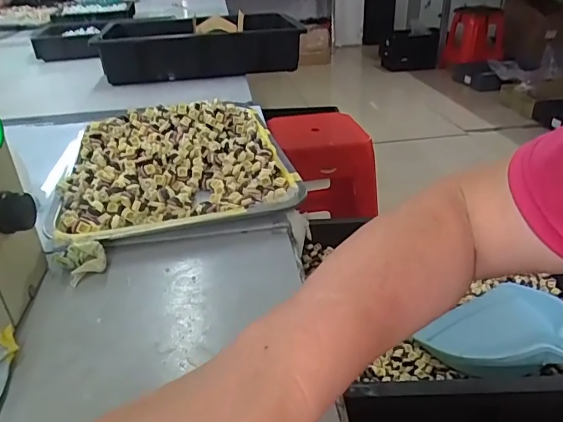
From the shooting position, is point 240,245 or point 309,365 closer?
point 309,365

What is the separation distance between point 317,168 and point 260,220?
0.980 meters

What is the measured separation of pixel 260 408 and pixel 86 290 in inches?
10.44

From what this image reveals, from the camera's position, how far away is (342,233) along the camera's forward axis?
89.4cm

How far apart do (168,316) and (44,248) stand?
157 mm

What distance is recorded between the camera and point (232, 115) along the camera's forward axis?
0.692 metres

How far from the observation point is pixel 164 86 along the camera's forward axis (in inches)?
41.67

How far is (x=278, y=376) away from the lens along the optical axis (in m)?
0.195

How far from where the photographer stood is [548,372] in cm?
65.8

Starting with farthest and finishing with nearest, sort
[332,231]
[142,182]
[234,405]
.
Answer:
[332,231] → [142,182] → [234,405]

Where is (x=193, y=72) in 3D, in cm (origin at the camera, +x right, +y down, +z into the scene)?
(-20.5, -32.1, 108.0)

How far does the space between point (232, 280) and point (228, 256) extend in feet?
0.119

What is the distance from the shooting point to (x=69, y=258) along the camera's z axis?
1.364 ft

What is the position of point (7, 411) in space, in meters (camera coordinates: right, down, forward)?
(-0.172, 0.126, 0.293)

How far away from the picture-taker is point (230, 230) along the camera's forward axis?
0.461m

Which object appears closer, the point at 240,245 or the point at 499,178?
the point at 499,178

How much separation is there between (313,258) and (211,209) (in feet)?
1.420

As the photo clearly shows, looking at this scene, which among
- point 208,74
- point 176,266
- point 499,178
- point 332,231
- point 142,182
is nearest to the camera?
point 499,178

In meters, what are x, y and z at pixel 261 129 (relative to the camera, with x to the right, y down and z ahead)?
(-0.028, -0.114, 0.655)

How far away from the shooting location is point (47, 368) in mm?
324

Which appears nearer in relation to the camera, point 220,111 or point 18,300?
point 18,300

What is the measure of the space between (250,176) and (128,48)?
642 millimetres

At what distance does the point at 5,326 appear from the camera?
333mm
